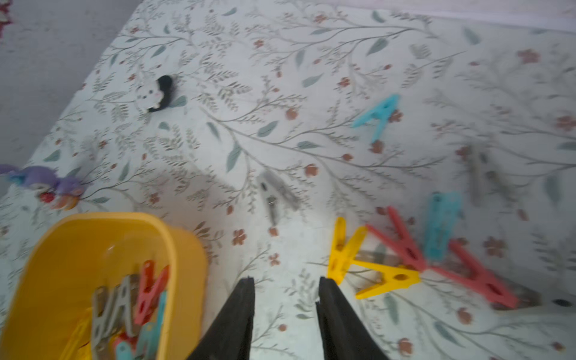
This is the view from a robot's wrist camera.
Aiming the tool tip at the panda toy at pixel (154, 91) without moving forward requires 18.4 centimetres to the left and 6.1 centimetres up.
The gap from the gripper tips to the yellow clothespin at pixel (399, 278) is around 12.9 centimetres.
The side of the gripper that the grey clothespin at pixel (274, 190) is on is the left.
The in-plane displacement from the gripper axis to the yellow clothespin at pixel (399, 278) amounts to 9.7 centimetres to the right and 6.3 centimetres down.
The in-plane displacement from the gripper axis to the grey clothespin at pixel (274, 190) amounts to 1.3 centimetres to the left and 2.7 centimetres down.
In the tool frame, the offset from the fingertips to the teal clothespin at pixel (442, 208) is 14.6 centimetres to the right, 2.1 centimetres down and 9.5 centimetres forward.
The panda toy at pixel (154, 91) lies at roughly 28.1 centimetres from the camera.
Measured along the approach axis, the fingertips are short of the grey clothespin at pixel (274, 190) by 13.6 centimetres.
